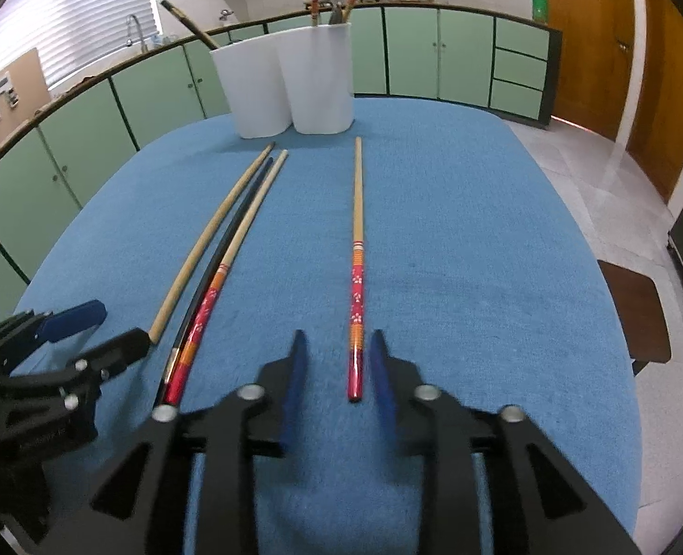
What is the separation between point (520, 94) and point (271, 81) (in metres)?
1.938

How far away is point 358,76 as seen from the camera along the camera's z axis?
1.710m

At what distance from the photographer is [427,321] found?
0.135m

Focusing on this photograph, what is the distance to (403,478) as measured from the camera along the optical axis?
0.091 m

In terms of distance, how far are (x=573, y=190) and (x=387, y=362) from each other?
148.3 centimetres

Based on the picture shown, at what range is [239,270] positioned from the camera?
168mm

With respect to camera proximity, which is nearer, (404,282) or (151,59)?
(404,282)

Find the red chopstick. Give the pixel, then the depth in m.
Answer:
(355, 309), 0.138 m

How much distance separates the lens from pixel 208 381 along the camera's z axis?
124 millimetres

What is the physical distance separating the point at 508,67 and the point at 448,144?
1821mm

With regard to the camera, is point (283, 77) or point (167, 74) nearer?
point (283, 77)

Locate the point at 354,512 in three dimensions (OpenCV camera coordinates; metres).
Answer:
(0.005, 0.091, 0.084)

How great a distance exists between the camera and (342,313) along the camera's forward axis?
143 mm

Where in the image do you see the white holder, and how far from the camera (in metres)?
(291,85), 0.244 metres

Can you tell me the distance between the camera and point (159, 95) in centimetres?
105.9

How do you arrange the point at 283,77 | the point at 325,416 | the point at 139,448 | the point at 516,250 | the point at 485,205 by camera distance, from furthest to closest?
the point at 283,77 > the point at 485,205 > the point at 516,250 > the point at 325,416 > the point at 139,448

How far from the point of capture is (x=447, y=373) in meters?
0.117

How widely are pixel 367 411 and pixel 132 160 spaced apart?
489mm

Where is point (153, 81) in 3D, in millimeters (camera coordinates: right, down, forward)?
(-974, -1006, 980)

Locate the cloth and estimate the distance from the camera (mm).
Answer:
[477,267], 152 mm
